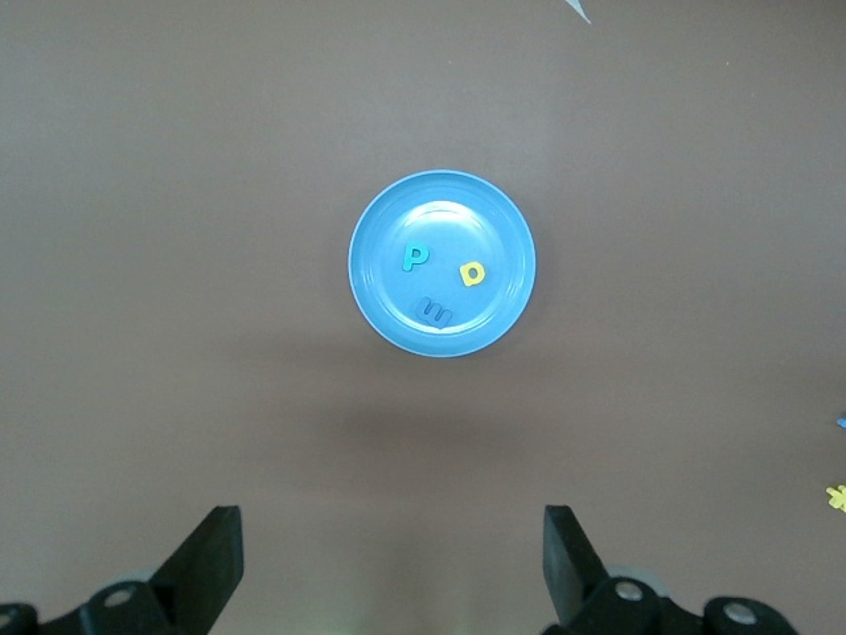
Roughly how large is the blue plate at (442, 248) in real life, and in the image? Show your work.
Real size ≈ 19.5 cm
Opposite edges: (442, 171), (442, 356)
Size in the image = 356 − 171 = 185 px
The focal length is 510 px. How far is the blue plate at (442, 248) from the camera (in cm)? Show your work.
Depth = focal length × real size / size in the image = 510 × 19.5 / 185 = 53.8 cm
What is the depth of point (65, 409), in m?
0.600
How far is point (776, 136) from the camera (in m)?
0.534
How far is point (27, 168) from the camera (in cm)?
55.3
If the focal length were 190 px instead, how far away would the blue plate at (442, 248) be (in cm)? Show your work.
Depth = focal length × real size / size in the image = 190 × 19.5 / 185 = 20.0 cm
